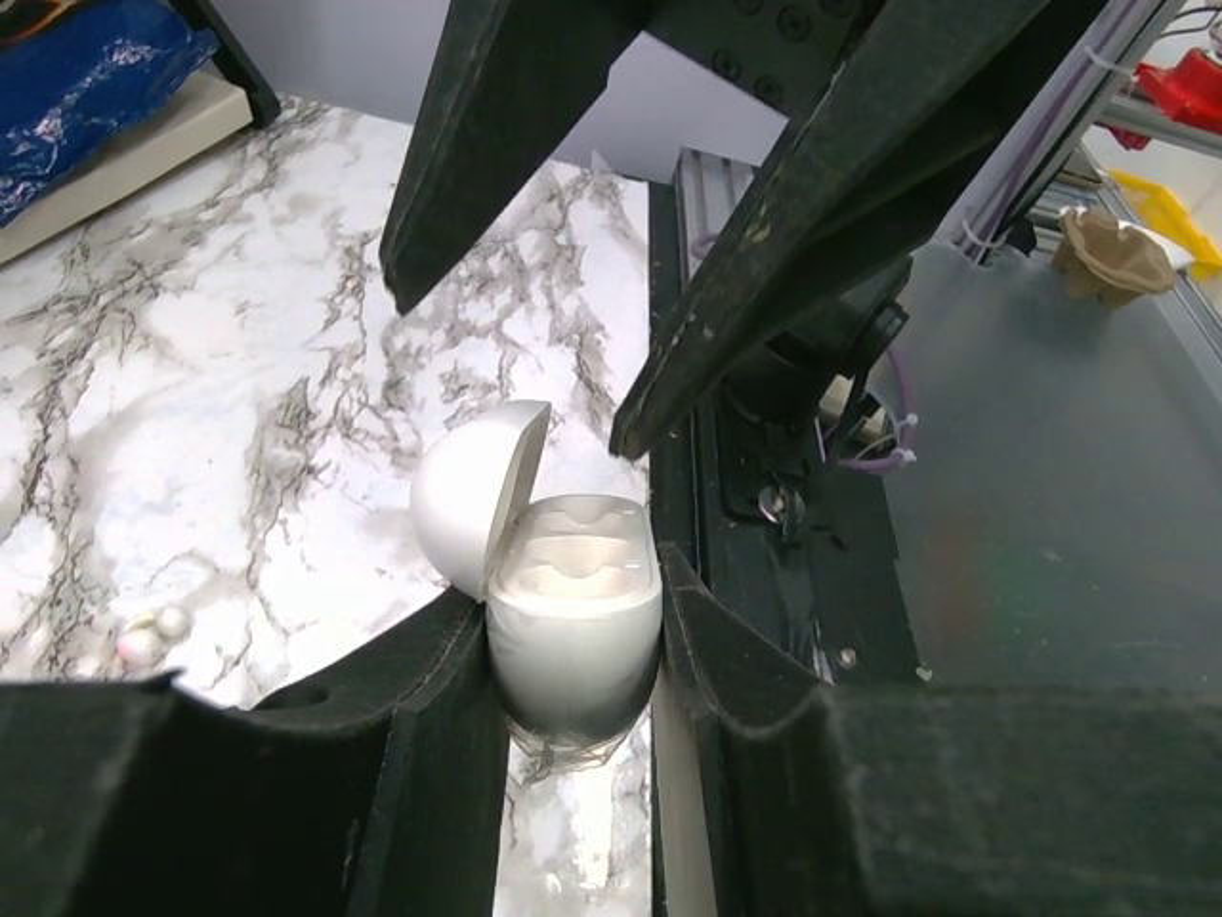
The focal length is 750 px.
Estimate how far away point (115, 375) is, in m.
0.398
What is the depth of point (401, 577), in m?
0.371
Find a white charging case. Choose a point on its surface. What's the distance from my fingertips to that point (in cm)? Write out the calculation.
Where the fingertips would meet: pixel (584, 562), depth: about 14.9 cm
White charging case: pixel (566, 574), depth: about 10.4 cm
Ahead = object depth - fingertip depth = 10.4 - 14.9 = -4.5 cm
Right of the fingertips: about -0.1 cm
Down from the fingertips: about -0.4 cm
Distance = sqrt(ahead^2 + right^2 + down^2) = sqrt((-4.5)^2 + (-0.1)^2 + (-0.4)^2) = 4.5 cm
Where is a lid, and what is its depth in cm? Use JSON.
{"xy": [472, 482], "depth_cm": 9.7}
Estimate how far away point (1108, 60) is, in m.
0.583
